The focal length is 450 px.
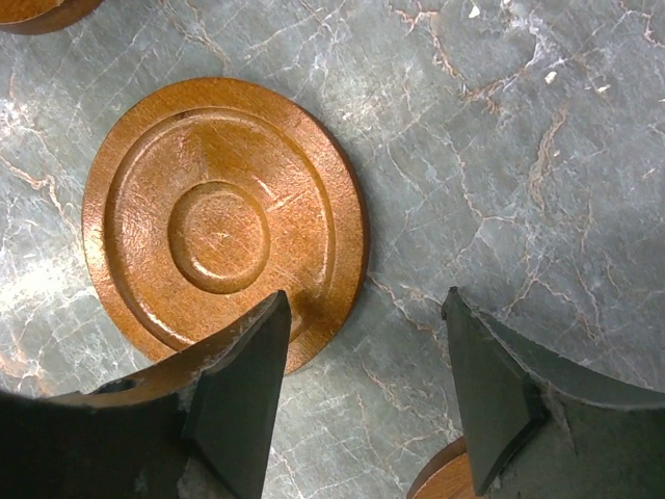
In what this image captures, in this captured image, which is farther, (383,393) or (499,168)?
(383,393)

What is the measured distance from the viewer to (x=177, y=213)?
0.558ft

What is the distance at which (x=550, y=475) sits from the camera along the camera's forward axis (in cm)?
6.2

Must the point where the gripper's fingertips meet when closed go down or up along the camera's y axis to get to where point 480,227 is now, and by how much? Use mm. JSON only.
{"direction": "up", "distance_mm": 25}

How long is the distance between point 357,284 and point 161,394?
0.289 feet

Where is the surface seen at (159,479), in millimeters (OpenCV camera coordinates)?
(-24, 32, 64)

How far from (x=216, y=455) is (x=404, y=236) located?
0.310 ft

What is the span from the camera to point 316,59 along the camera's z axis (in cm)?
15.4

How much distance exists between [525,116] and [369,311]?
8.3cm

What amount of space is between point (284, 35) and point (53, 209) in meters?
0.120

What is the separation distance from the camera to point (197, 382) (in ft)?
0.256

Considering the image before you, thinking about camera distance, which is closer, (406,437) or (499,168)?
(499,168)

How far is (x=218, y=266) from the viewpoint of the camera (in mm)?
169

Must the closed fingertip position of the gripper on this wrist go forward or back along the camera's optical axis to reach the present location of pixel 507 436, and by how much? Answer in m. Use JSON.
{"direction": "back", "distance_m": 0.068}

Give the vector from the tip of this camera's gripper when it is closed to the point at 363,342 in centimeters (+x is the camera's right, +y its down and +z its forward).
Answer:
(0.0, 1.6, 1.3)

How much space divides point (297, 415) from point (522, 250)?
0.338 feet

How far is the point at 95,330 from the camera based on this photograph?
0.644ft

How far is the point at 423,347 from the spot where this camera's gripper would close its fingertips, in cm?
2.7

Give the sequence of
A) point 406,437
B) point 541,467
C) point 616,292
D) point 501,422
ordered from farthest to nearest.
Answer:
point 406,437
point 616,292
point 501,422
point 541,467

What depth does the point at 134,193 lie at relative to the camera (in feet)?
0.564

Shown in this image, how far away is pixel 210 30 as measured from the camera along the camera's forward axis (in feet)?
0.539

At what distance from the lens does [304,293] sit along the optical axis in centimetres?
15.6

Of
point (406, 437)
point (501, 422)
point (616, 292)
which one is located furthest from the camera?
point (406, 437)

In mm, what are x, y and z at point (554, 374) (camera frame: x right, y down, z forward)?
(39, 22, 76)

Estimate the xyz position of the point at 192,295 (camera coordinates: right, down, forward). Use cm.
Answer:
(-5.1, 1.7, 17.1)

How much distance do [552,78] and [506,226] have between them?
0.047 m

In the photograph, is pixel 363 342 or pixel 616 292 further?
pixel 363 342
